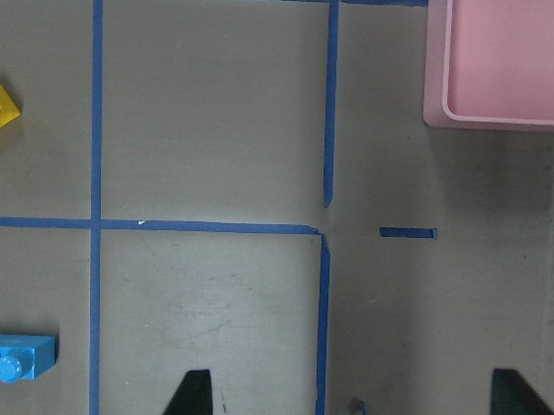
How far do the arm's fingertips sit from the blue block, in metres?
about 0.418 m

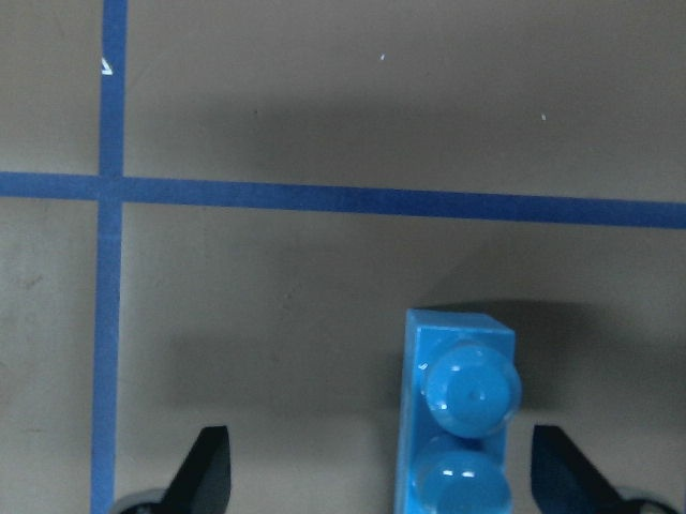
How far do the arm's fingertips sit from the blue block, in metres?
about 0.046 m

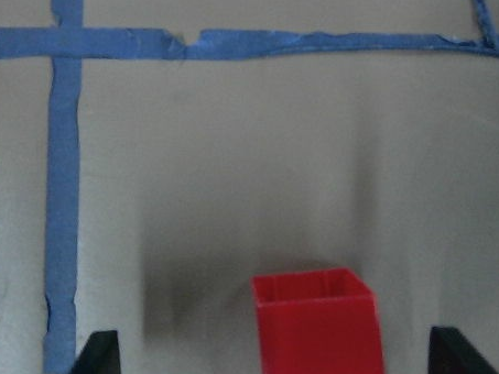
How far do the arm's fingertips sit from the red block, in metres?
about 0.035 m

